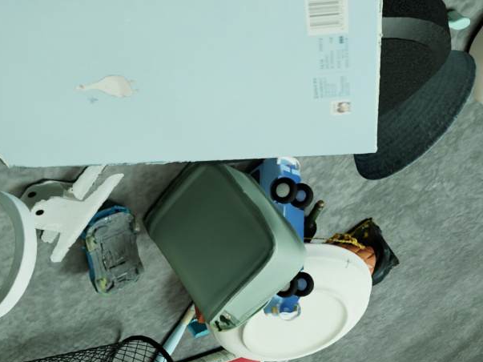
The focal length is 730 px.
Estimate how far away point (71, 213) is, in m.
0.532
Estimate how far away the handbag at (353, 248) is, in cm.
79.3
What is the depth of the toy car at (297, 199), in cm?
68.0
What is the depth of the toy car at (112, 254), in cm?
63.5
